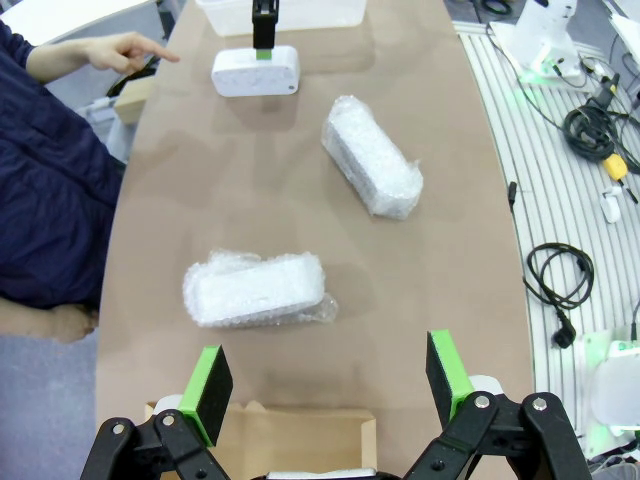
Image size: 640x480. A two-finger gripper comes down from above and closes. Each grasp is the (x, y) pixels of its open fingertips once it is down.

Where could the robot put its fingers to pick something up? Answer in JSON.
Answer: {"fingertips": [[253, 331], [256, 257]]}

